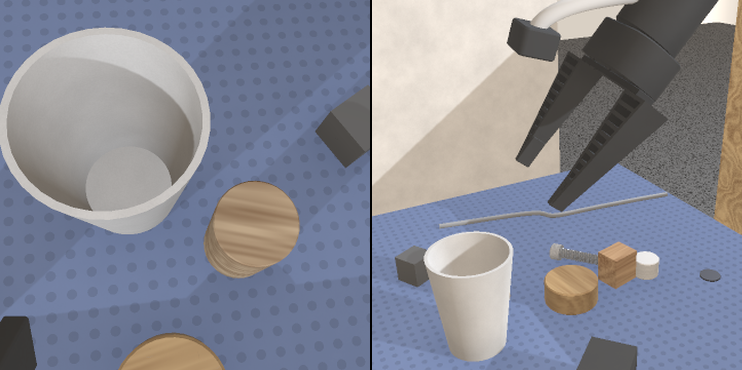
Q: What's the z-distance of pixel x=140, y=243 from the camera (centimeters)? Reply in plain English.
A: Looks like 26 cm.
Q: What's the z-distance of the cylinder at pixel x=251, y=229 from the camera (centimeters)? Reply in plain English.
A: Looks like 20 cm.
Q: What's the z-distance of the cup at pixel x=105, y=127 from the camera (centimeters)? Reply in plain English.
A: Looks like 24 cm.
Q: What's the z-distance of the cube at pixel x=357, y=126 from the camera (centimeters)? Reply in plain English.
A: Looks like 25 cm.
